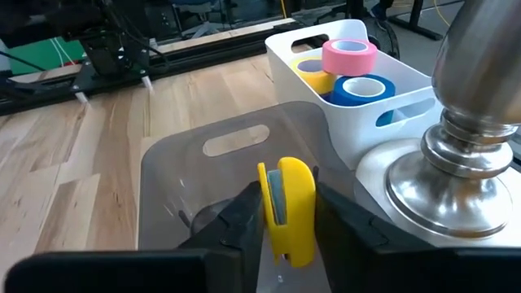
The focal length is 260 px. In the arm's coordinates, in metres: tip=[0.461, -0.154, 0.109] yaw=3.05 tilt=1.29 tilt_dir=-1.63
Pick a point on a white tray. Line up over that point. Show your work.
White tray: pixel (408, 102)
Going straight down, the gripper lands at: (291, 191)
Error right in the picture ≈ 0.102 m
Error up in the picture ≈ 0.116 m
Picture right, in the arm's axes = (cos(yaw), sin(yaw)) = (cos(3.05), sin(3.05)) = (-0.996, 0.091)
Picture up, in the arm's axes = (-sin(yaw), cos(yaw)) = (-0.091, -0.996)
Move = error right * picture right + error up * picture up = 0.102 * (-0.996, 0.091) + 0.116 * (-0.091, -0.996) = (-0.112, -0.106) m
New position = tip + move = (0.461, -0.154) + (-0.112, -0.106) = (0.349, -0.260) m
Distance to move = sqrt((-0.112)^2 + (-0.106)^2) = 0.154 m
Lined up before moving (within 0.02 m)? 0.154 >= 0.02, so no
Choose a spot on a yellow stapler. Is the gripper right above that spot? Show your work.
Yellow stapler: pixel (291, 207)
Going straight down, the gripper lands at: (291, 191)
Error right in the picture ≈ -0.001 m
Error up in the picture ≈ -0.011 m
Picture right, in the arm's axes = (cos(yaw), sin(yaw)) = (cos(3.05), sin(3.05)) = (-0.996, 0.091)
Picture up, in the arm's axes = (-sin(yaw), cos(yaw)) = (-0.091, -0.996)
Move = error right * picture right + error up * picture up = -0.001 * (-0.996, 0.091) + (-0.011) * (-0.091, -0.996) = (0.002, 0.011) m
New position = tip + move = (0.461, -0.154) + (0.002, 0.011) = (0.463, -0.143) m
Distance to move = sqrt(0.002^2 + 0.011^2) = 0.011 m
Lined up (within 0.02 m)? 0.011 < 0.02, so yes
